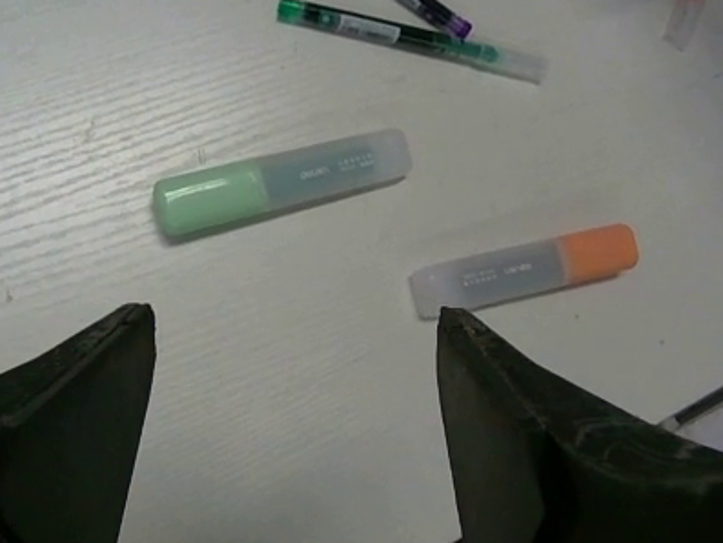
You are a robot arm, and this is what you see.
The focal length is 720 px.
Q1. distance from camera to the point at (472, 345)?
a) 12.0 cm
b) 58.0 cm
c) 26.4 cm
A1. a

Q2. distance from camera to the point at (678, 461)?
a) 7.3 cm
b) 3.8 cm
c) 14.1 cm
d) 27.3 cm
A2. a

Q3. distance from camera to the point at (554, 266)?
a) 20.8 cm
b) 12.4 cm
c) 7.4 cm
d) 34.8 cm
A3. d

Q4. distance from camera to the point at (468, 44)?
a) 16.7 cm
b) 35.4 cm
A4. b

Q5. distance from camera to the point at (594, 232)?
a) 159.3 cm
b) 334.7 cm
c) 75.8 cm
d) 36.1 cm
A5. d

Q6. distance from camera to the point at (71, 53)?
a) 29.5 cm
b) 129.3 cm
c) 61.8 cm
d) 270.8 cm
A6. a

